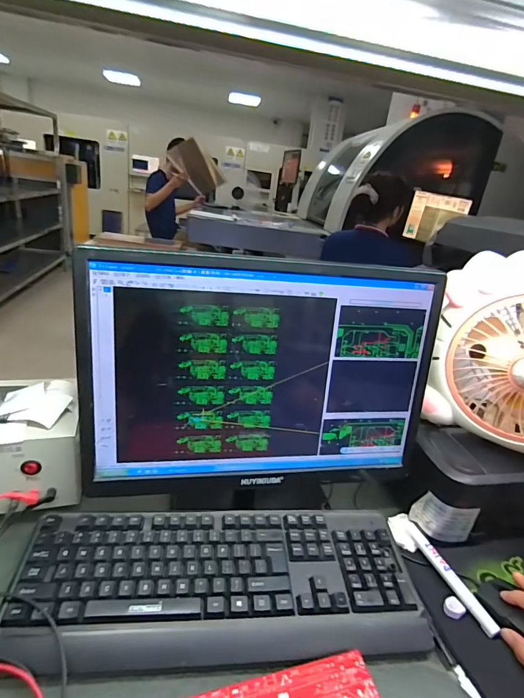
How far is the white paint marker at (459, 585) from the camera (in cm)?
48.3
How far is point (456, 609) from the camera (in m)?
0.452
